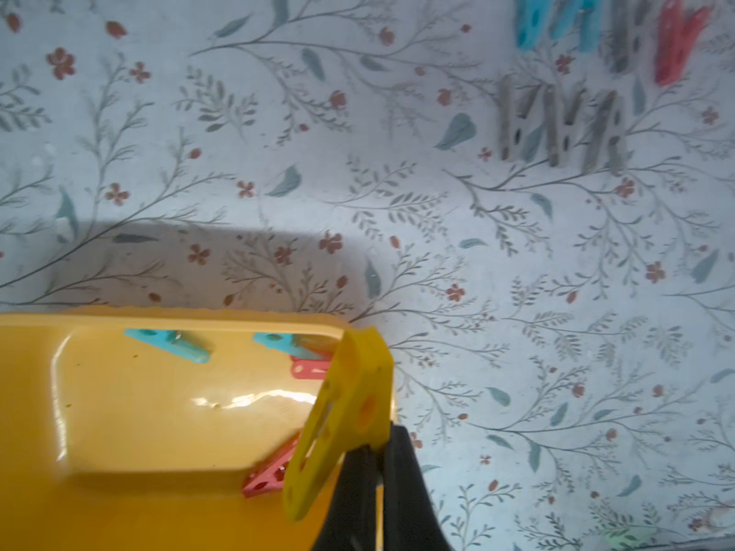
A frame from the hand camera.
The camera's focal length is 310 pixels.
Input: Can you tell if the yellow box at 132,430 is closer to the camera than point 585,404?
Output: yes
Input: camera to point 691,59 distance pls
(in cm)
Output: about 23.6 cm
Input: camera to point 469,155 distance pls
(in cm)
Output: about 23.2 cm
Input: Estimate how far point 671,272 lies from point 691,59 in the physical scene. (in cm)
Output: about 16.3 cm
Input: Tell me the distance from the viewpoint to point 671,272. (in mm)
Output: about 262 mm
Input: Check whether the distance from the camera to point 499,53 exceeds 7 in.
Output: yes
